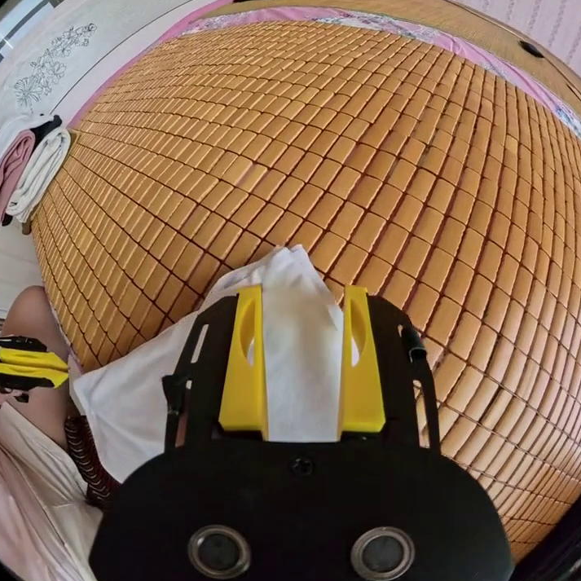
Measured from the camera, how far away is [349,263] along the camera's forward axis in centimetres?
19.7

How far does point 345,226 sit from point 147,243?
9.09 inches

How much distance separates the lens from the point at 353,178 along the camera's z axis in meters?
0.214

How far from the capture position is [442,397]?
15.6 cm

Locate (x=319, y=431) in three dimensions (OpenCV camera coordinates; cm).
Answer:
(2.2, 11.1, 16.1)

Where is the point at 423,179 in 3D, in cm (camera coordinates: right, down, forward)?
(13.8, -11.6, 19.8)

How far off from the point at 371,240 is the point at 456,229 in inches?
3.54

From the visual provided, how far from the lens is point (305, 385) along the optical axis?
0.170 meters

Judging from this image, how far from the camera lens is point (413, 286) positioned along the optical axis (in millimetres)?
181

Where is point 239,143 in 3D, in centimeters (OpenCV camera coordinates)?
(-6.8, -18.7, 25.3)

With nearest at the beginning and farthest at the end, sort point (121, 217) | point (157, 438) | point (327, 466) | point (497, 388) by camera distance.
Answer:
point (327, 466)
point (497, 388)
point (157, 438)
point (121, 217)

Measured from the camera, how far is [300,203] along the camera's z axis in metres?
0.220

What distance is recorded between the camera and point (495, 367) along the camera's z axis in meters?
0.149

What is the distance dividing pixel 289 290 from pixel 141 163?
1.065 feet

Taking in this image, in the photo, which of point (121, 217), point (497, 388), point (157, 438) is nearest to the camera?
point (497, 388)

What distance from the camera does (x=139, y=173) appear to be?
283mm

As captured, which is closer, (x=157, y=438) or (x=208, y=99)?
(x=157, y=438)

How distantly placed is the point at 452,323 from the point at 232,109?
0.389 metres

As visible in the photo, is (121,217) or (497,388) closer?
(497,388)

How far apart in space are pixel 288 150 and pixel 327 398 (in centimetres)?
25.9

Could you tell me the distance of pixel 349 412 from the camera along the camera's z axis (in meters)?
0.061

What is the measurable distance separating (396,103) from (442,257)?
224 mm

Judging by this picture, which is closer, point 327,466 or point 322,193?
point 327,466
